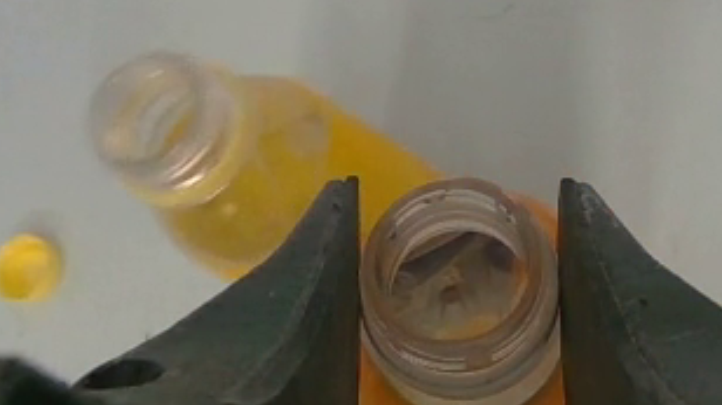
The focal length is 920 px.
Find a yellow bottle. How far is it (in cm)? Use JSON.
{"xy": [226, 153], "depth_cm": 18.7}
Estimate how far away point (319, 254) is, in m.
0.110
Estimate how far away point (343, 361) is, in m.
0.113
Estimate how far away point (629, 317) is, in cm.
9.2
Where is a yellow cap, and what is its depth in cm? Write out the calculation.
Location: (29, 261)
Opposite edges: (28, 232), (28, 300)
Size in pixels = 300 - 232 = 68 px
True size: about 3.1 cm
Distance from the camera = focal length * true size / size in pixels = 920 * 3.1 / 68 = 41.9 cm
